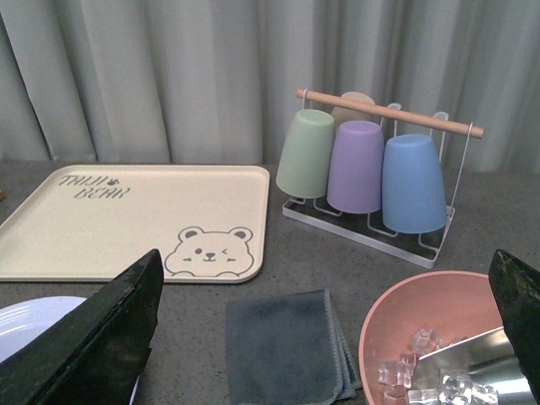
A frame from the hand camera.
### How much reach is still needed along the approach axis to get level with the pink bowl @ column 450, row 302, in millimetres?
190 millimetres ahead.

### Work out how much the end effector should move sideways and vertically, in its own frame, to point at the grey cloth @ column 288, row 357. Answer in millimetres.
It's 6 millimetres left and 289 millimetres down.

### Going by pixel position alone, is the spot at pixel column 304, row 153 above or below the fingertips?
The spot at pixel column 304, row 153 appears above the fingertips in the picture.

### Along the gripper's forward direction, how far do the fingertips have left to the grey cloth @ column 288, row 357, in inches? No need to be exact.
It's 7 inches.

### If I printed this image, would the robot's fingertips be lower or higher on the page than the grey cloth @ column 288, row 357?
The robot's fingertips are higher in the image.

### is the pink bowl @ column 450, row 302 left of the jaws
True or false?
false

